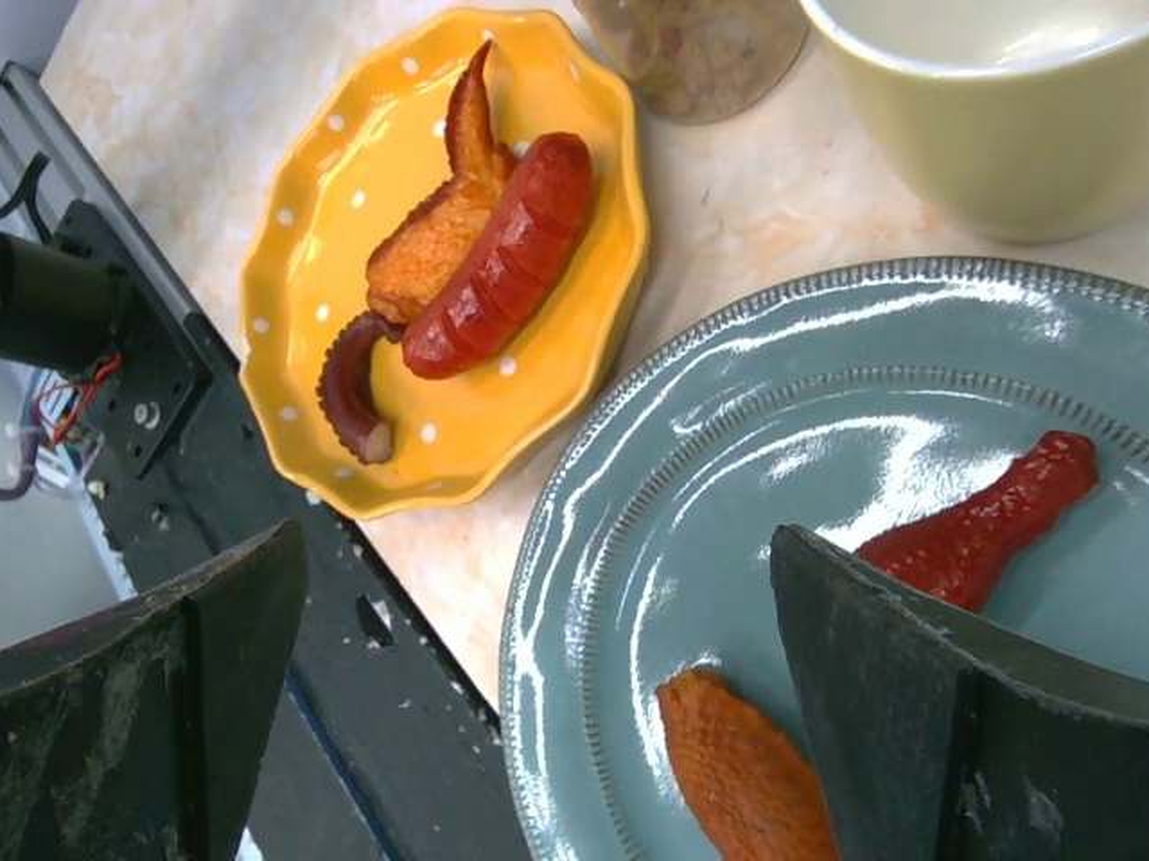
Query: If this photo were cropped to just its right half, would most of the grey-blue plate at pixel x=855, y=395 survive the crop?
[1] yes
[2] no
Result: 1
Query: Would the yellow plate at pixel x=363, y=165 be cut away before the middle if you cropped the photo bit by bit from its left side?
[1] no
[2] yes
Result: 2
